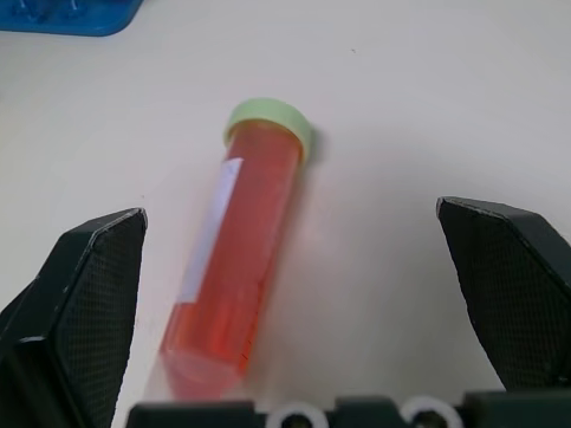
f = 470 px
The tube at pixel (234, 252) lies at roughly 15.4 cm from the camera.
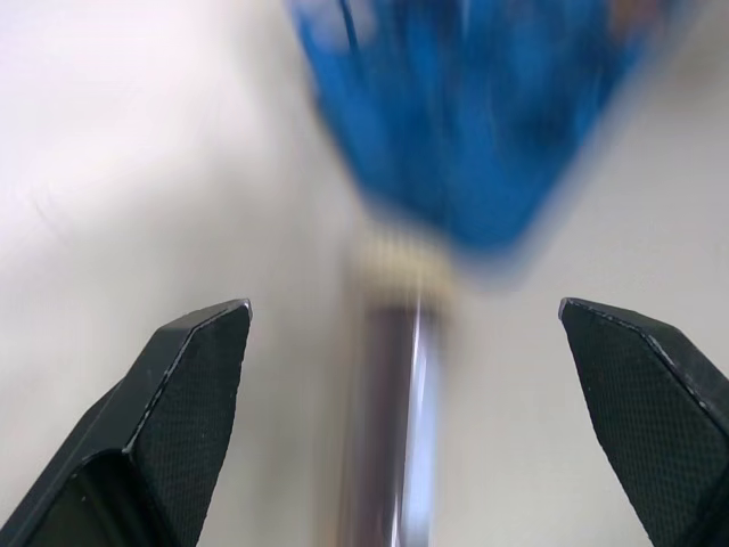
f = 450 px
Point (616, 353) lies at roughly 8.0 cm from the camera.
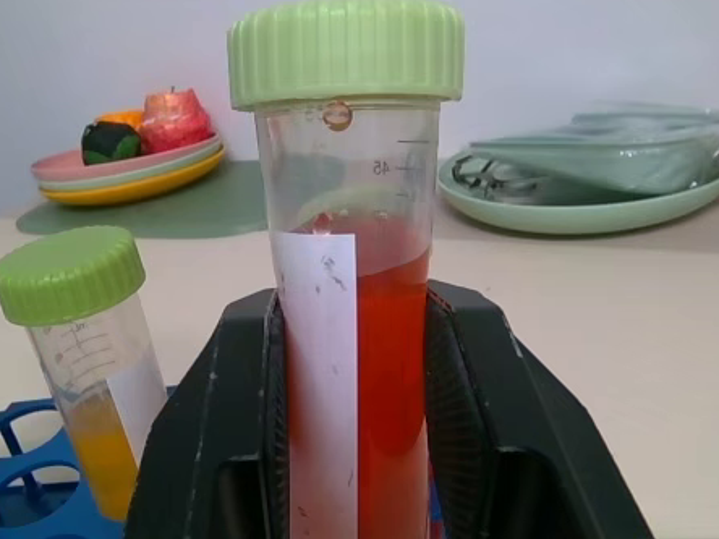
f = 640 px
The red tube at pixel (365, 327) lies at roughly 8.6 cm from the camera.
